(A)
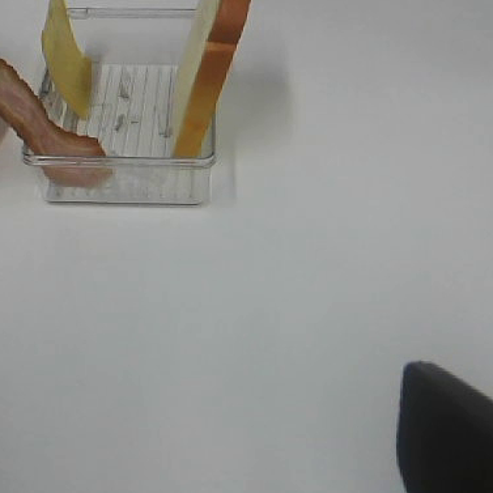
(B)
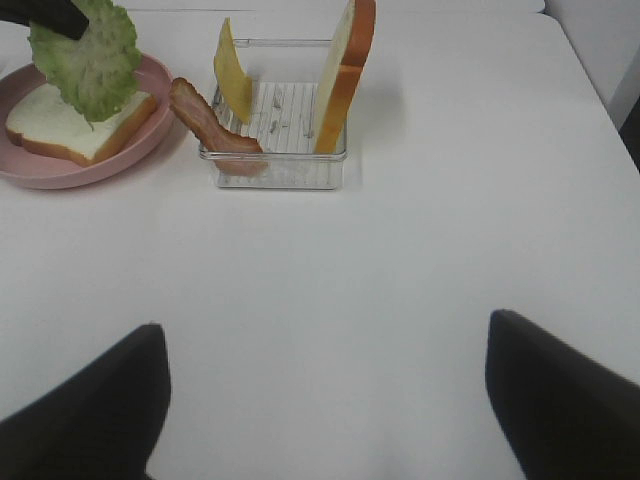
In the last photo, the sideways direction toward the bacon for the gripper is left.
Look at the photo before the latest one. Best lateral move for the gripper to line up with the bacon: left.
